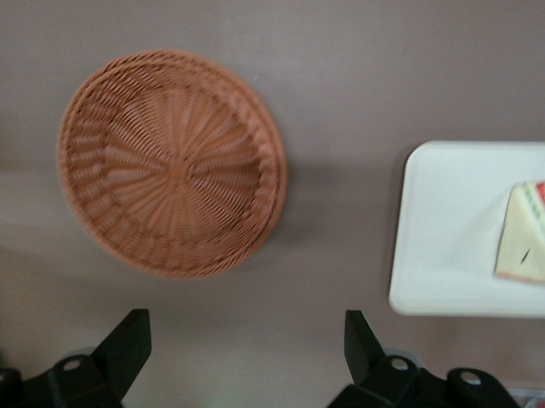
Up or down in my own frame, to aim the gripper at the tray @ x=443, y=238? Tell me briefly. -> Shift down.
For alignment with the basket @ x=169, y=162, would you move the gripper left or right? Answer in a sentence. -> In this image, the basket @ x=169, y=162 sits on the gripper's left.
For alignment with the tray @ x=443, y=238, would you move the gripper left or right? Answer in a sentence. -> In this image, the tray @ x=443, y=238 sits on the gripper's right.
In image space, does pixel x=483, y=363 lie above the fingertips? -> No.
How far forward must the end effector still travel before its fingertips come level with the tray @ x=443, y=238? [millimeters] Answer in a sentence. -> The along-axis distance from the fingertips to the tray @ x=443, y=238 works out to 319 millimeters.
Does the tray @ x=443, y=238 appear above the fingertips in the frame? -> Yes.
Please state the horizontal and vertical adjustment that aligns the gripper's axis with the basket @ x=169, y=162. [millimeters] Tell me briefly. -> Shift 131 millimeters to the left and 66 millimeters up.
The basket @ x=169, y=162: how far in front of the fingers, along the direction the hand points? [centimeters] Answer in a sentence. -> In the gripper's forward direction, the gap from the tips to the basket @ x=169, y=162 measures 30.7 centimeters.
